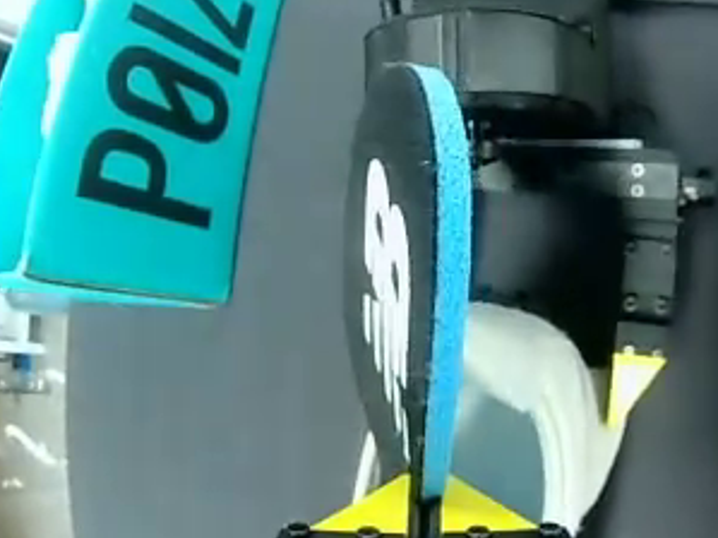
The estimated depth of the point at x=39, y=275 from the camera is 24.3 cm.
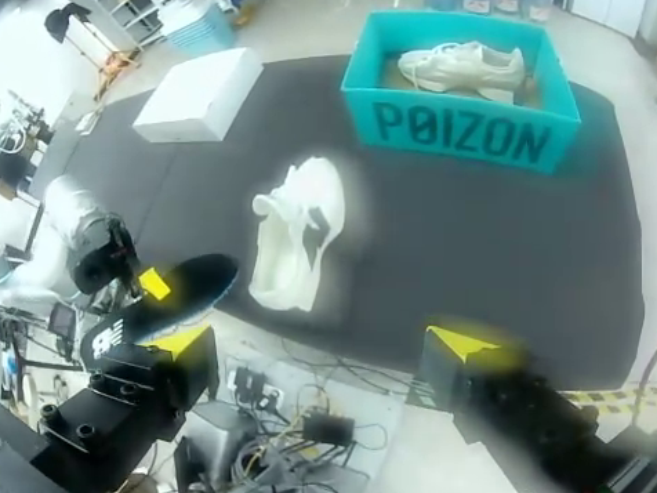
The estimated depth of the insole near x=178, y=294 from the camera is 33.7 cm.
